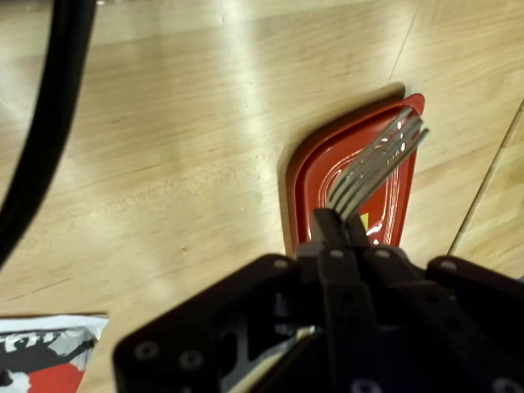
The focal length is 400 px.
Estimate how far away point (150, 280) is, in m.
0.28
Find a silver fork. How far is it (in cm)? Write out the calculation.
Pixel: (395, 143)
Endpoints: (362, 151), (388, 175)
Apparent size = sqrt((388 - 362)**2 + (175 - 151)**2) = 35 px
Real size ~ 1.4 cm
Depth = focal length * real size / apparent size = 400 * 1.4 / 35 = 16.0 cm
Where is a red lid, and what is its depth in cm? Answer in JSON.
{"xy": [329, 149], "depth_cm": 26.7}
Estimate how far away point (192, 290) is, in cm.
30.8
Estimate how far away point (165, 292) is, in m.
0.29
